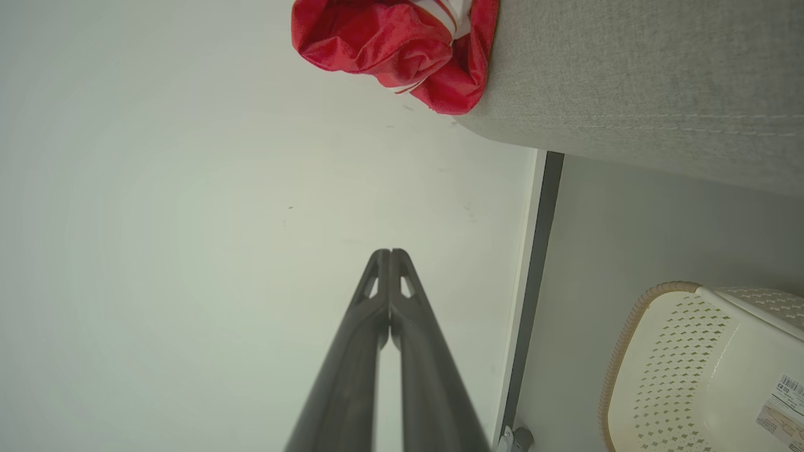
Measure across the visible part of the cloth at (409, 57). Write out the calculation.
Physical size ≈ 14.5 cm
Endpoints: (303, 57), (489, 57)
Size in the image = 489 − 303 = 186 px
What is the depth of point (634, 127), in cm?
16.5
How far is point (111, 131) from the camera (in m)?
0.520
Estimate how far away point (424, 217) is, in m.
0.680
